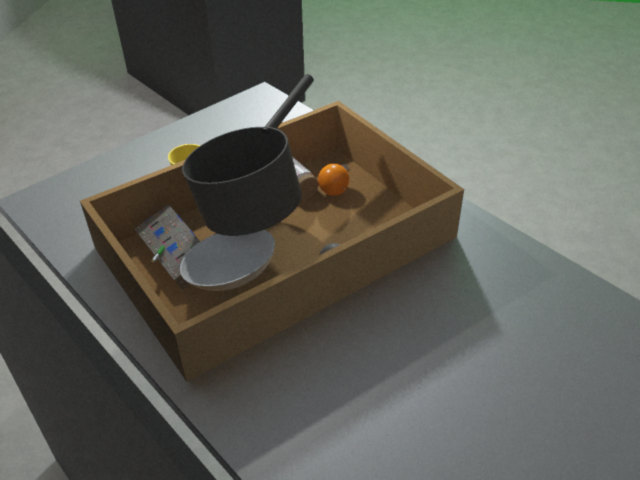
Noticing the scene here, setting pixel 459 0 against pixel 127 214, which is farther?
pixel 459 0

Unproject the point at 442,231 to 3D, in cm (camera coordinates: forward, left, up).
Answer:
(133.4, -23.6, 1.6)

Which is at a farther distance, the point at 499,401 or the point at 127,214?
the point at 127,214

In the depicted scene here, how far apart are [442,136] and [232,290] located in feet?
7.294

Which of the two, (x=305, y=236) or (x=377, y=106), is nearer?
(x=305, y=236)

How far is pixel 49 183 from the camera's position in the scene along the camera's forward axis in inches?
60.37

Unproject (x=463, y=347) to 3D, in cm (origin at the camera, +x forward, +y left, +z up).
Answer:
(117.0, -24.3, -18.2)

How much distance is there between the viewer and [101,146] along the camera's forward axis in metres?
3.277

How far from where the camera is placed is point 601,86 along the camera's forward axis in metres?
3.604

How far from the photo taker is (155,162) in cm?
158.5

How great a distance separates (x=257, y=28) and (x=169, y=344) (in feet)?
7.451

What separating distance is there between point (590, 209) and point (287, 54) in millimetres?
1547

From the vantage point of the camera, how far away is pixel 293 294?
1.166 metres

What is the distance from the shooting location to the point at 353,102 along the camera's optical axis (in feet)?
11.584

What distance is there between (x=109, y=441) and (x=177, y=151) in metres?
0.720

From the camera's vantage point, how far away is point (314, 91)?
3620 millimetres

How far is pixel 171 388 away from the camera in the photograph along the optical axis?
1.118 metres

